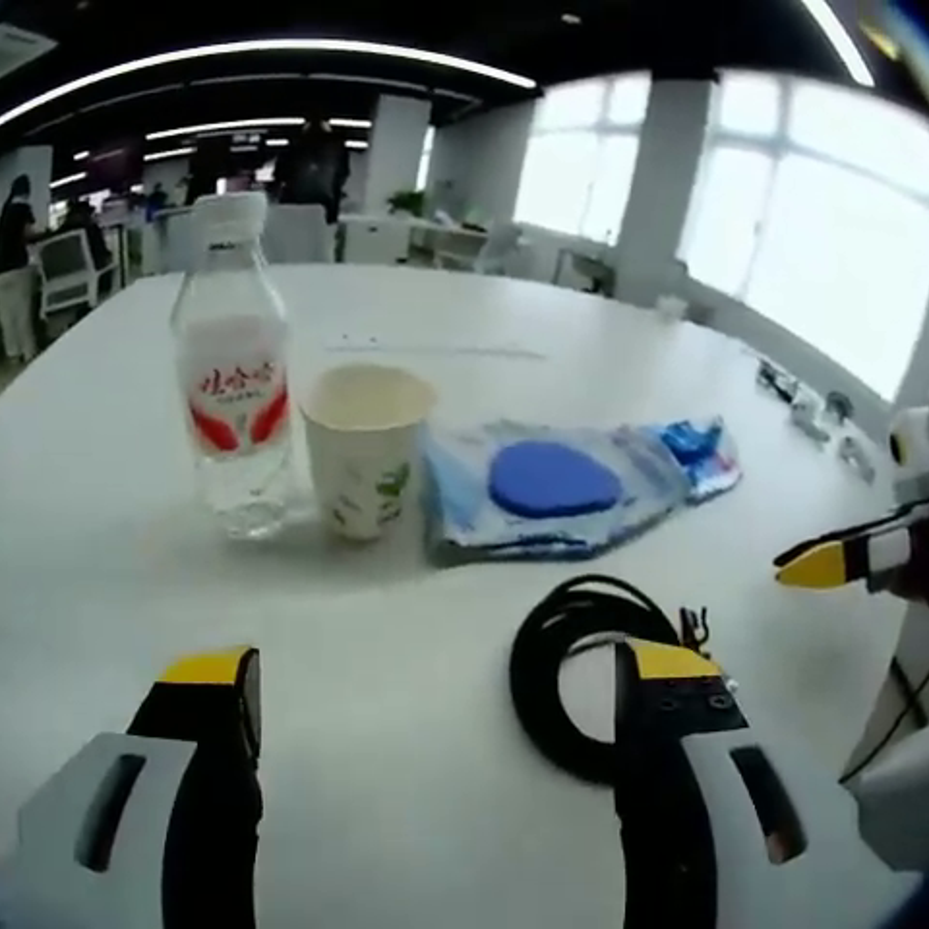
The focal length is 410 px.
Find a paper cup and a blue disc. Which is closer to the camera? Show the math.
Paper cup: at (366, 449), depth ≈ 18.2 cm
Blue disc: at (535, 482), depth ≈ 27.6 cm
Compare the depths: 18.2 < 27.6
Closer: paper cup
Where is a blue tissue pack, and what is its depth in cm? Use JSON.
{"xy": [695, 448], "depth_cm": 33.6}
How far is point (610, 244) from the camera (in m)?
2.68
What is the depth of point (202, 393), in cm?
15.3
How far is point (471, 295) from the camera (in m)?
0.77
